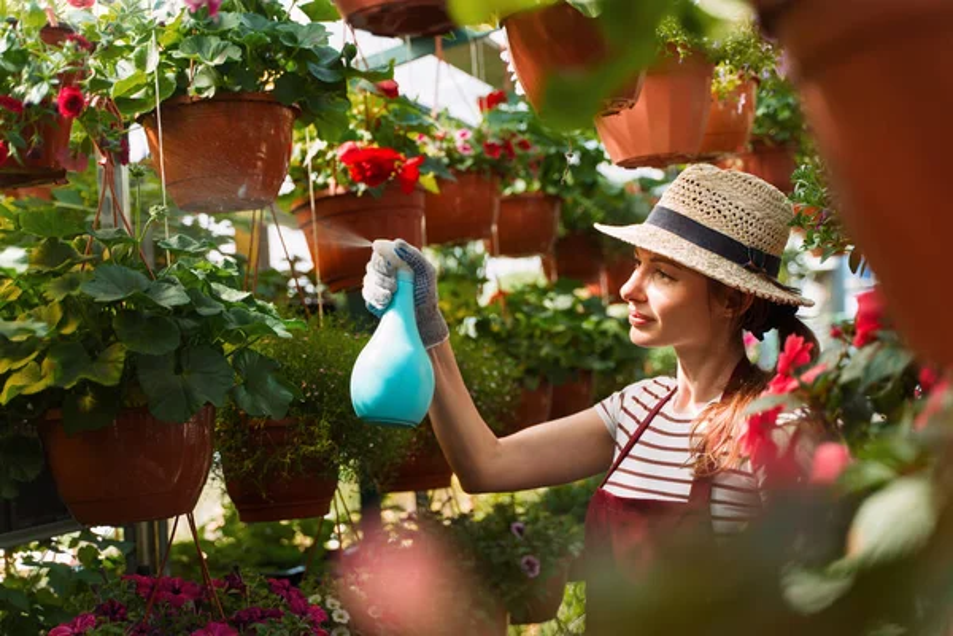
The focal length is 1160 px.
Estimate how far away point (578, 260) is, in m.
4.176
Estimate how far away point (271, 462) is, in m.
2.104
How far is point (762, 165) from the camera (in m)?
3.254
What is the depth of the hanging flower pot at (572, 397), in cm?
348.6
